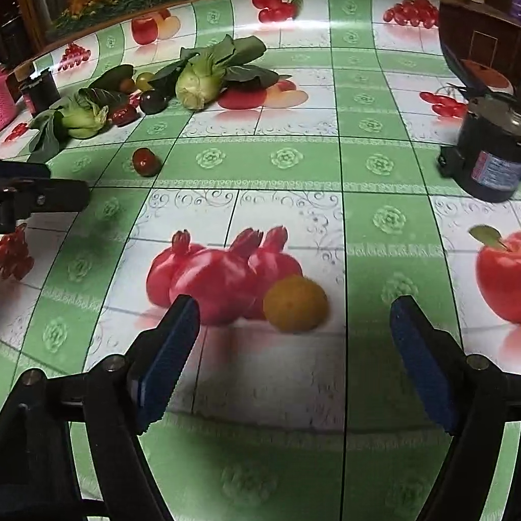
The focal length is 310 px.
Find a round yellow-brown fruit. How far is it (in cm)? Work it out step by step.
Pixel: (294, 306)
Edge pixels: (264, 315), (326, 294)
Size in pixels = sqrt((326 - 264)^2 + (315 - 294)^2) = 65 px
Physical size ≈ 2.9 cm
Depth = focal length * physical size / size in pixels = 310 * 2.9 / 65 = 13.8 cm
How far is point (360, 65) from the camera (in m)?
0.339
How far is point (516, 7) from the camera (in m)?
0.772
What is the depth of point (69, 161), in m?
0.248
